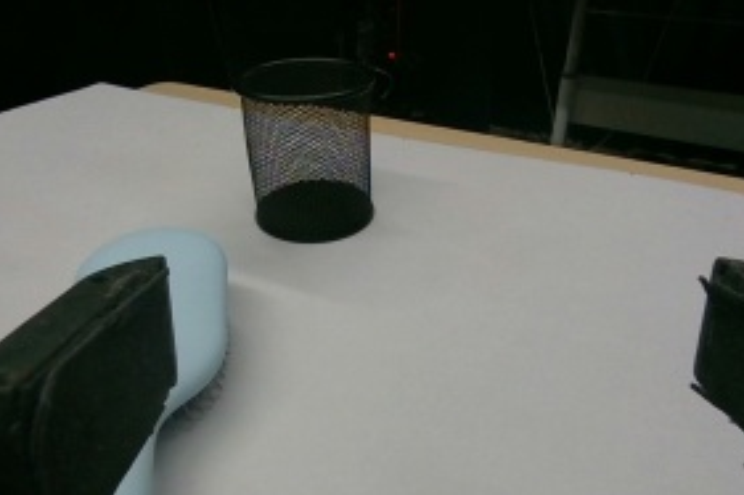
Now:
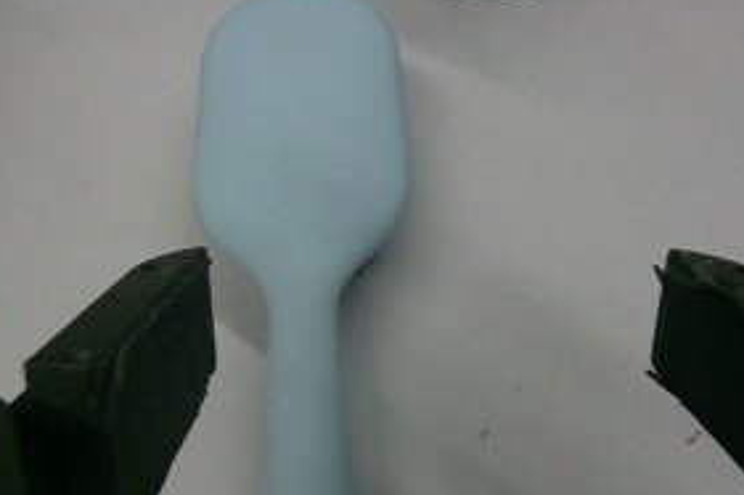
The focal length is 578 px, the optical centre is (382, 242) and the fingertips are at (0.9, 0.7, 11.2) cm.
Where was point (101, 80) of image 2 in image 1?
out of view
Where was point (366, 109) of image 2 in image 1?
[194, 295]
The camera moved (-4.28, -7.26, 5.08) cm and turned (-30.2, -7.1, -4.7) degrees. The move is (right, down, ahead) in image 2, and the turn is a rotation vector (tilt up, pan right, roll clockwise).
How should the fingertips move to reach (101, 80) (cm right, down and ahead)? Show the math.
Same point in image 1: out of view, so can't triangulate
Estimated depth ≈ 25.3 cm
Right of the camera = (x − centre x) × depth / focal length = (101 − 382) × 25.3 / 578 = -12.3 cm
Down from the camera = (y − centre y) × depth / focal length = (80 − 242) × 25.3 / 578 = -7.1 cm
Offset = (right, down, depth) − fingertips = (-12.3, -7.1, 25.3) − (0.9, 0.7, 11.2) = (-13.2, -7.8, 14.1) cm
Between the fingers? no
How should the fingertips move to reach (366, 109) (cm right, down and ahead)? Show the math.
Same point in image 1: (194, 295)
Lens distortion: small
With the camera's turn undone = (194, 295) rotated by (30.2, 7.1, 4.7) degrees = (266, -38)
Parallax in y = -38 − 109 = -147 px
Pixels from centre = -38 − 242 = -280 px
Depth = (focal length × move down − pixels from centre × move ahead) / parallax = (578 × (-7.26) − (-280) × 5.08) / (-147) = (-4196.28 − (-1422.4)) / (-147) = -2773.88 / (-147) = 18.9 cm
Right of the camera = (x − centre x) × depth / focal length = (366 − 382) × 18.9 / 578 = -0.5 cm
Down from the camera = (y − centre y) × depth / focal length = (109 − 242) × 18.9 / 578 = -4.3 cm
Offset = (right, down, depth) − fingertips = (-0.5, -4.3, 18.9) − (0.9, 0.7, 11.2) = (-1.4, -5.0, 7.7) cm
Between the fingers? no
